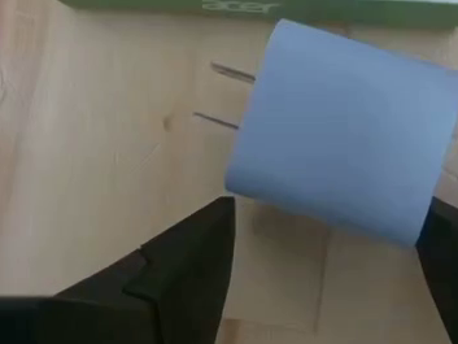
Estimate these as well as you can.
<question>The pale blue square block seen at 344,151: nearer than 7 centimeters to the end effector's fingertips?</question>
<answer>Yes</answer>
